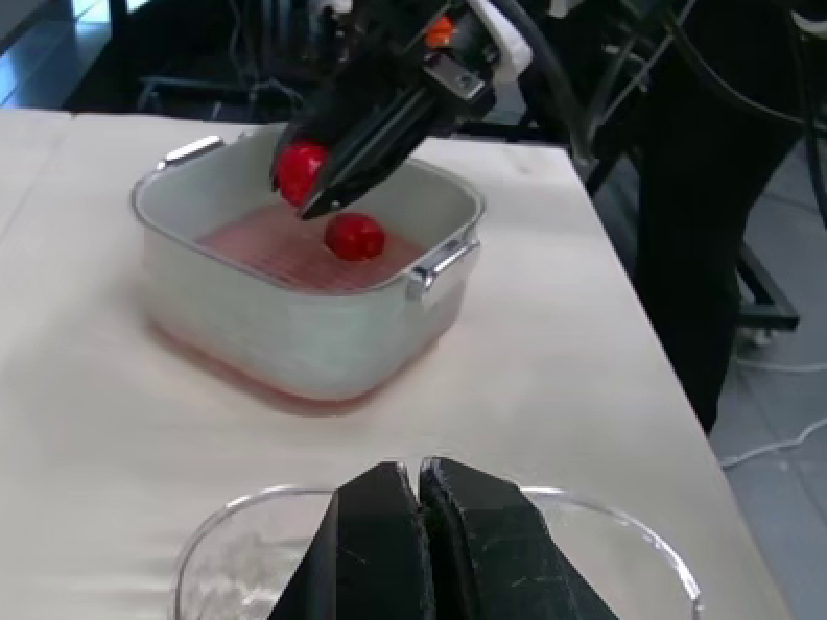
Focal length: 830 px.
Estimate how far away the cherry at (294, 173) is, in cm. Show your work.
Physical size ≈ 2.6 cm
Edges: (284, 196), (310, 142)
Size in pixels = √((310 − 284)² + (196 − 142)²) = 60 px
Distance from the camera = focal length × physical size ÷ size in pixels = 830 × 2.6 ÷ 60 = 36.0 cm
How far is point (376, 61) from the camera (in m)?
0.323
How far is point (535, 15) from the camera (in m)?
0.325
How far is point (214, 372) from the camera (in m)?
0.414
